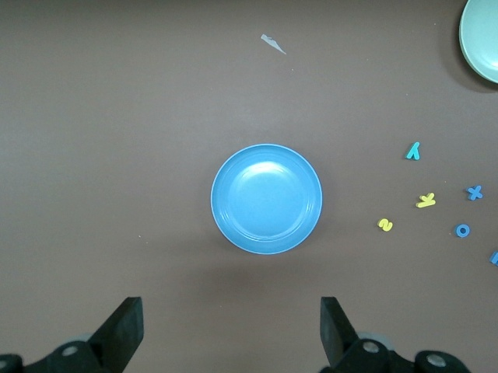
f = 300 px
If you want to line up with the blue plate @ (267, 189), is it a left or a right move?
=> right
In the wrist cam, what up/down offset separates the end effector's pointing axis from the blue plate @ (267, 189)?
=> up 28 mm
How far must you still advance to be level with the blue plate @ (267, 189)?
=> 390 mm
